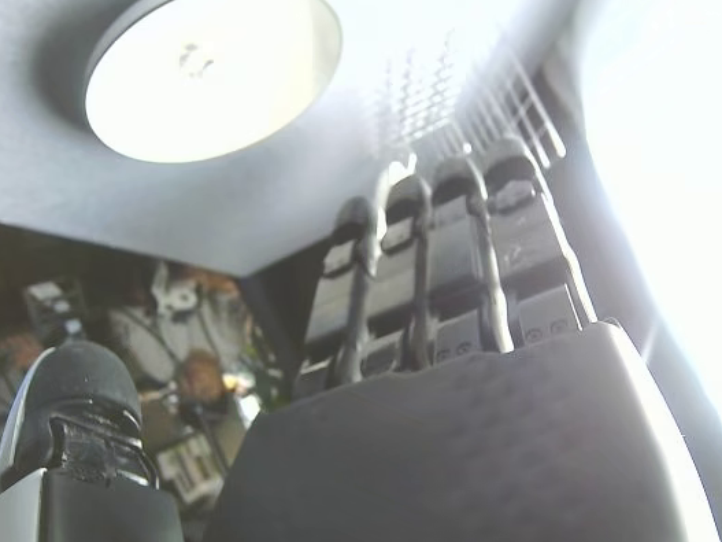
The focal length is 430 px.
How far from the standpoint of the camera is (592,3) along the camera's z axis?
0.474m

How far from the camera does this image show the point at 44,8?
0.755 ft

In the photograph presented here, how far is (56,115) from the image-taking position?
12.14 inches

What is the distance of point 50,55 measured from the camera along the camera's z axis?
25.9 centimetres

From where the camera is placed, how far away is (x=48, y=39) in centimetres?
24.8

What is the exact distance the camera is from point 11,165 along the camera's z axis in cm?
33.3

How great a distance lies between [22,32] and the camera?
9.31 inches

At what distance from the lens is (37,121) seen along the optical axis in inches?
11.98
